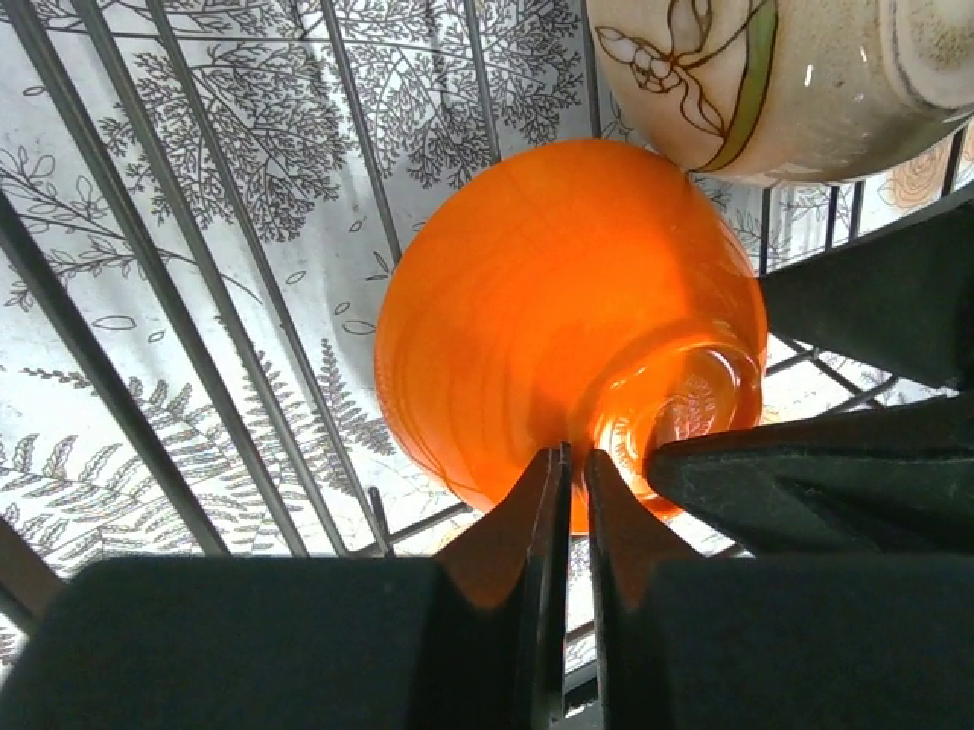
Input: If the end effector travels 0.01 meters straight along where it's pointed, does it stop short of the orange bowl seen at column 569, row 333? (yes/no)
Output: yes
